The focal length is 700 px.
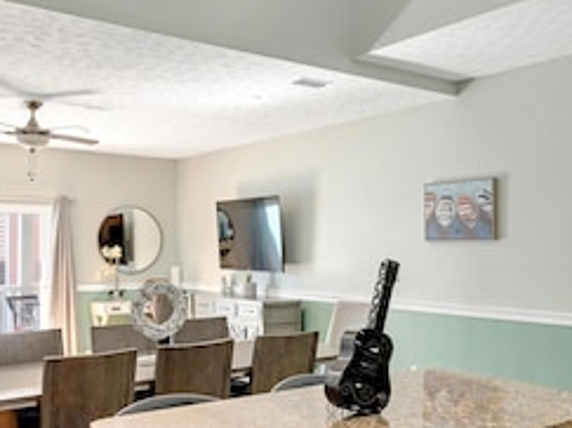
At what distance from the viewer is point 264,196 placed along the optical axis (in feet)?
24.2

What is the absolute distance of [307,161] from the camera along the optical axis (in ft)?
22.5

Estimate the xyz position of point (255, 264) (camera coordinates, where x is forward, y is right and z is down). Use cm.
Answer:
(735, -29, 54)

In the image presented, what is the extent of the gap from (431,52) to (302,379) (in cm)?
250

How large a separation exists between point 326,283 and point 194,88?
238 cm

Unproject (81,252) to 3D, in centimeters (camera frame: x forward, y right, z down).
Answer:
(852, -236, 47)

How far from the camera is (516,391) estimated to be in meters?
2.28

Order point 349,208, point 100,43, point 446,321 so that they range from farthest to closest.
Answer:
point 349,208 > point 446,321 > point 100,43

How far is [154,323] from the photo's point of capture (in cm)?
406

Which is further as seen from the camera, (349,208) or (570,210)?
(349,208)

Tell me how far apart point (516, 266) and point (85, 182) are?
556 centimetres

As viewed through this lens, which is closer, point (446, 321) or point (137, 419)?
point (137, 419)

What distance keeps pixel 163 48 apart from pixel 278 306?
10.9ft

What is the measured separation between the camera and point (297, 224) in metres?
6.97

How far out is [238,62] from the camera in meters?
4.42

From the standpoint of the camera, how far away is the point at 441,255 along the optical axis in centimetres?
531

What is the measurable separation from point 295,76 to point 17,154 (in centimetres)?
456

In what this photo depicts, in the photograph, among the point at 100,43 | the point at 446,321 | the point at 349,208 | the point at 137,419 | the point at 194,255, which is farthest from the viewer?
the point at 194,255

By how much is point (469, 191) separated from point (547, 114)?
0.80m

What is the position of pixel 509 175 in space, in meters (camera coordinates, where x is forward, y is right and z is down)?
(4.79, 1.60, -0.27)

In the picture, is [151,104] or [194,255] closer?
[151,104]

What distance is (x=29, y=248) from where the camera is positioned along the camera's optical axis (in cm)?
855

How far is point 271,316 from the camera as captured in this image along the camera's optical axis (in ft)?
22.5
